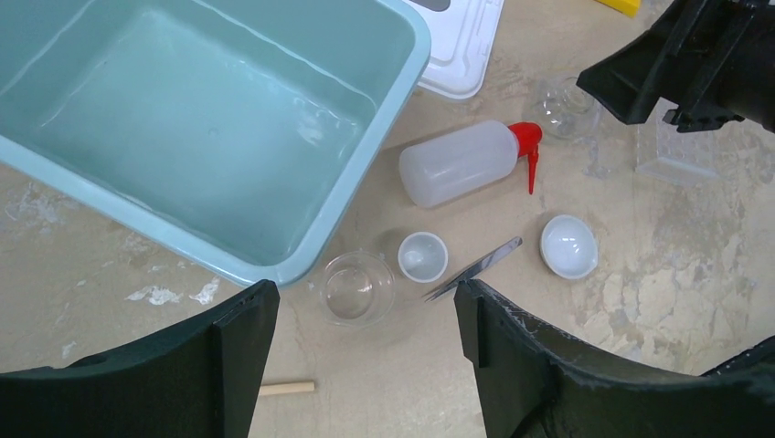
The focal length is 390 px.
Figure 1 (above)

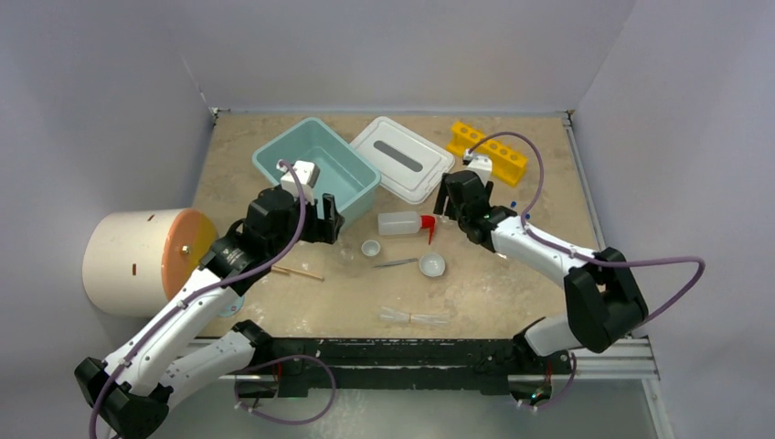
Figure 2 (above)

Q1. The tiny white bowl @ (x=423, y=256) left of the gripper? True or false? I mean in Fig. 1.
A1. False

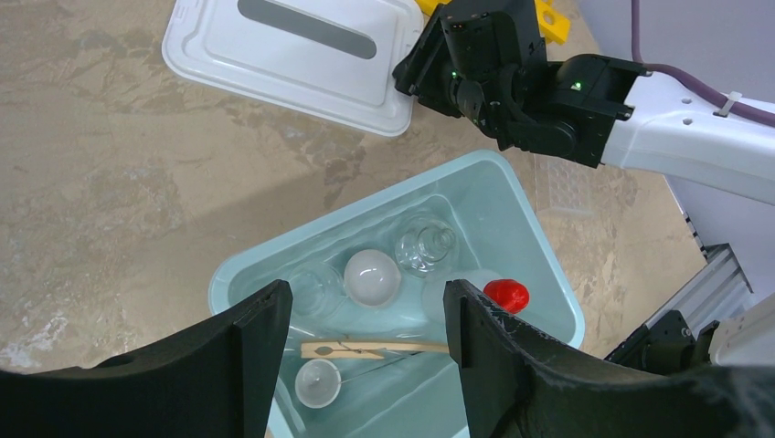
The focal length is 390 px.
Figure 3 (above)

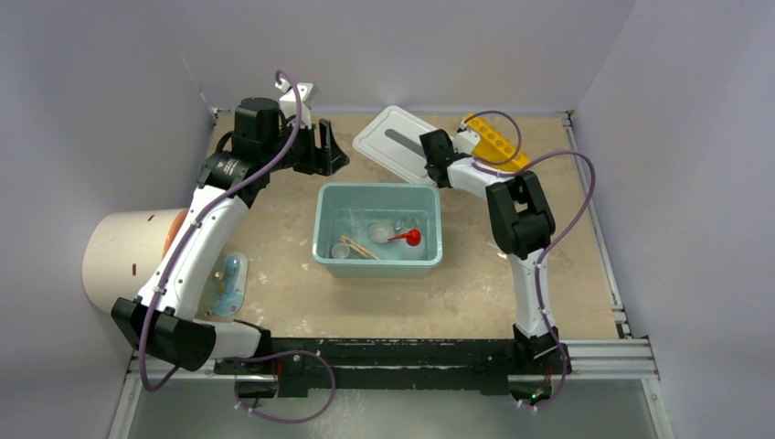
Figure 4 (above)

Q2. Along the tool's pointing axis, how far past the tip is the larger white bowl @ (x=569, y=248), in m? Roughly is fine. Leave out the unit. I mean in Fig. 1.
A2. 0.17

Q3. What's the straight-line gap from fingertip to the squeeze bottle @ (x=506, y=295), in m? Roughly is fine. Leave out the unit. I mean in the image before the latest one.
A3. 0.24

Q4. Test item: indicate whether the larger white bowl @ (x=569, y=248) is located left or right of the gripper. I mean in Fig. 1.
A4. right

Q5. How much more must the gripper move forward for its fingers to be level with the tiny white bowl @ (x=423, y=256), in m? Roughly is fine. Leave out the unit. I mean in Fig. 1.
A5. 0.13

